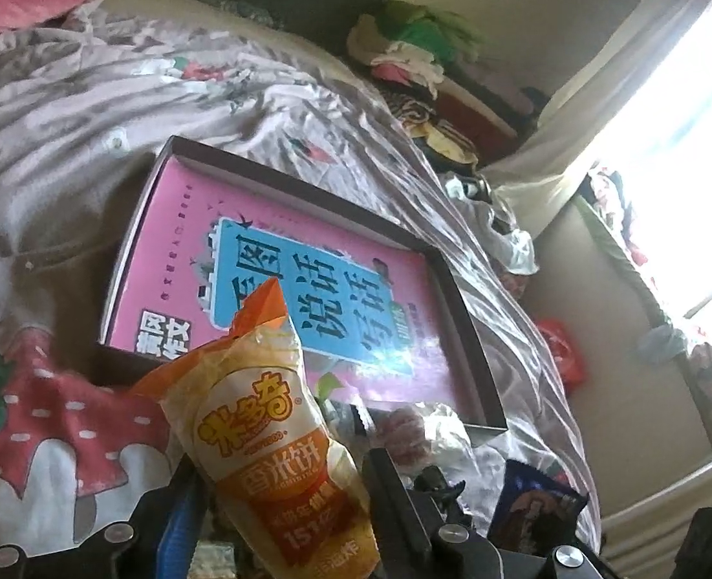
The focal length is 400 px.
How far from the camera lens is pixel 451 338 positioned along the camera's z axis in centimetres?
38.4

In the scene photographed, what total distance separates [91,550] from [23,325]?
0.481 ft

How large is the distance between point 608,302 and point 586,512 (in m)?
1.382

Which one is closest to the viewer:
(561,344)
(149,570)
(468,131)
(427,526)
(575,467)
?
(149,570)

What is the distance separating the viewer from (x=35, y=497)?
10.6cm

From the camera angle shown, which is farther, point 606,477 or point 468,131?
point 468,131

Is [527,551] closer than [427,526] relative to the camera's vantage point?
No

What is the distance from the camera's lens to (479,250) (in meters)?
0.638

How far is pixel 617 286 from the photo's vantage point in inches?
57.33

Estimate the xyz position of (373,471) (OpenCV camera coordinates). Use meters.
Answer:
(0.006, 0.049, 0.100)

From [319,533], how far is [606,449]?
5.354 feet

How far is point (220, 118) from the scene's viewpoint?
0.444 meters

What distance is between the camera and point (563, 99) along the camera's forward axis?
1634mm

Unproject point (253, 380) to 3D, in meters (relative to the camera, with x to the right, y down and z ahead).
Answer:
(-0.025, 0.023, 0.095)

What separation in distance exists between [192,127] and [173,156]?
0.332ft

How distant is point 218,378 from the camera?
0.308ft

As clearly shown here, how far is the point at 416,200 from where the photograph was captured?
0.627 m

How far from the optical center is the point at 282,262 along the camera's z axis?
0.313 m

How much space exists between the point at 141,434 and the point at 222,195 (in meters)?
0.225

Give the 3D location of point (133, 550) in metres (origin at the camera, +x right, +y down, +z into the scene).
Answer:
(-0.043, 0.051, 0.058)

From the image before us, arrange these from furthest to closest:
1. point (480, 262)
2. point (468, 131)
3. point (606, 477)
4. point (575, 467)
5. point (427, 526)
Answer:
point (468, 131)
point (606, 477)
point (480, 262)
point (575, 467)
point (427, 526)

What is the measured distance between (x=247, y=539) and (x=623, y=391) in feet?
5.443

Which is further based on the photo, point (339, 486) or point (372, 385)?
point (372, 385)
